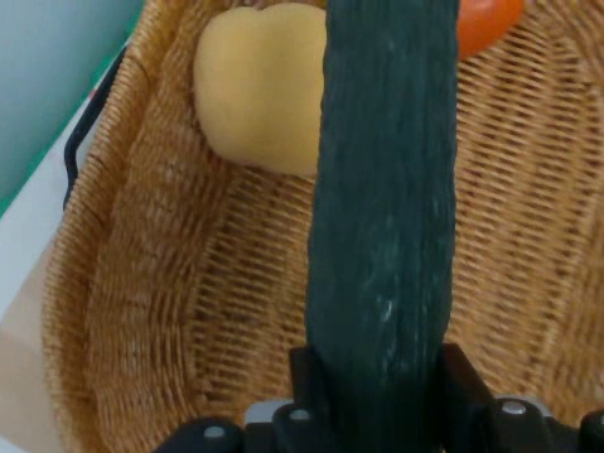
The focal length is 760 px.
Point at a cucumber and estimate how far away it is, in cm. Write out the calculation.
Location: (383, 220)
Opposite edges: (308, 247), (452, 254)
Span in pixels = √((452 − 308)² + (254 − 247)²) = 144 px
Actual span ≈ 3.5 cm
Distance from the camera = focal length × actual span ÷ span in pixels = 760 × 3.5 ÷ 144 = 18.5 cm
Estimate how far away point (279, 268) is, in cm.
37.6
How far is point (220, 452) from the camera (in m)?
0.138
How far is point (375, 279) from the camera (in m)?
0.176
